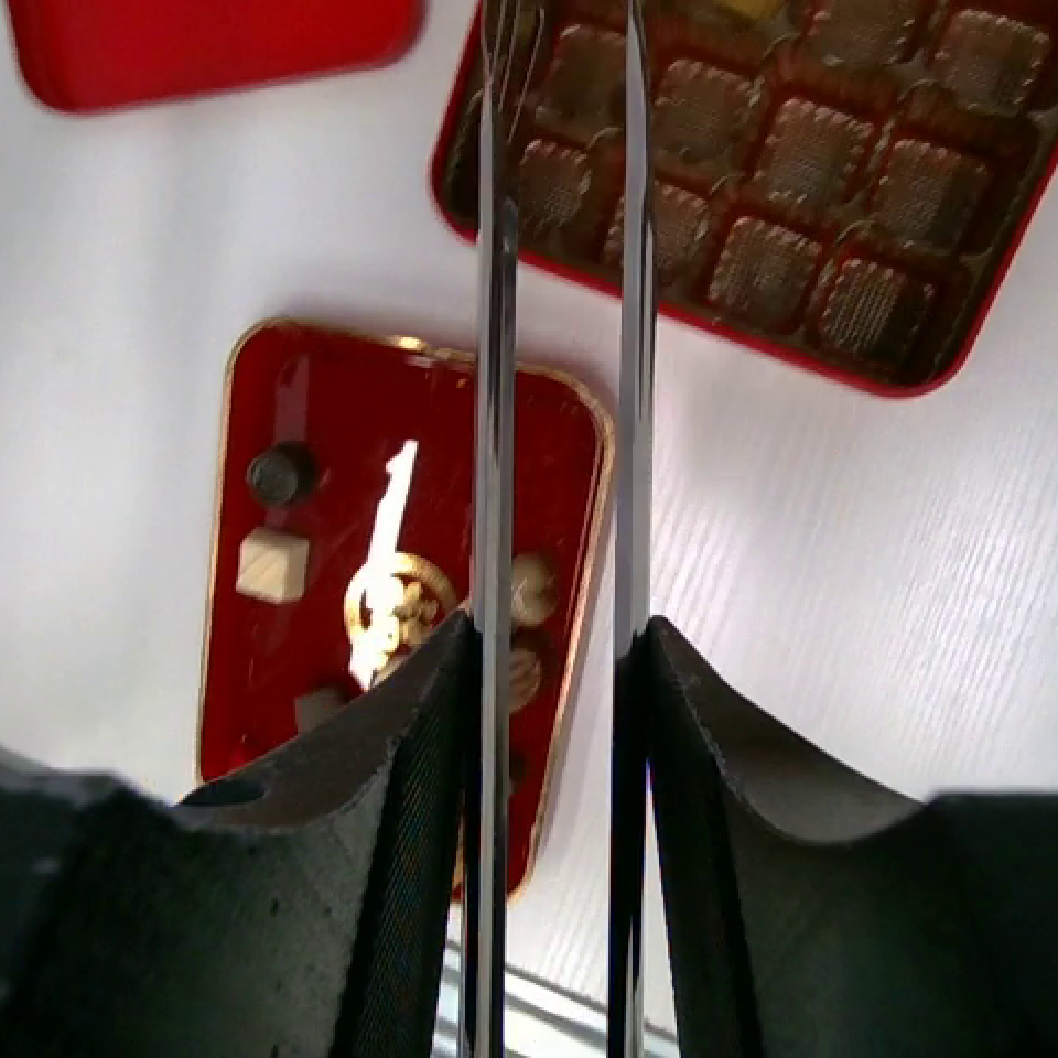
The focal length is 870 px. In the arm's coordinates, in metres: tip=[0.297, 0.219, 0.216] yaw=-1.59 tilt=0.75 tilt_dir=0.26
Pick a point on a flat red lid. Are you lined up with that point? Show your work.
Flat red lid: pixel (199, 45)
Spot straight below the gripper: (695, 495)
Gap right in the image ≈ -0.204 m
Gap up in the image ≈ 0.179 m
Image right, in the arm's axes = (cos(yaw), sin(yaw)) = (cos(-1.59), sin(-1.59)) = (-0.019, -1.000)
Image up, in the arm's axes = (-sin(yaw), cos(yaw)) = (1.000, -0.019)
Move = gap right × image right + gap up × image up = -0.204 × (-0.019, -1.000) + 0.179 × (1.000, -0.019) = (0.183, 0.201) m
New position = tip + move = (0.297, 0.219) + (0.183, 0.201) = (0.480, 0.420) m
Length of the move = √(0.183² + 0.201²) = 0.272 m
Lined up (within 0.02 m)? 0.272 ≥ 0.02, so no
